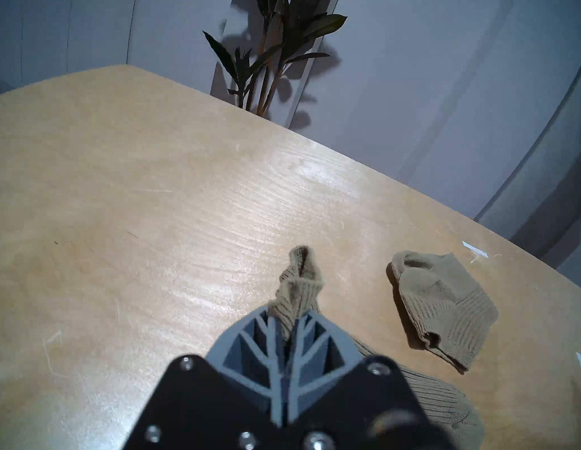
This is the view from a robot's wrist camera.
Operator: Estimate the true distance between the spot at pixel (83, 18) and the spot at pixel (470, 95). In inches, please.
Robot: about 95.4 inches
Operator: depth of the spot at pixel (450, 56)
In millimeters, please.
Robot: about 1343 millimeters
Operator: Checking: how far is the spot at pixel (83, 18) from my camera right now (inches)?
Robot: about 57.6 inches
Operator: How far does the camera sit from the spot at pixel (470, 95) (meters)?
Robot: about 1.281 meters
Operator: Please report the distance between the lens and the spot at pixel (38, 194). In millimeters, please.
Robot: about 185 millimeters
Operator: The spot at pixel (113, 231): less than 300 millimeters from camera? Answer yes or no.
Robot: yes
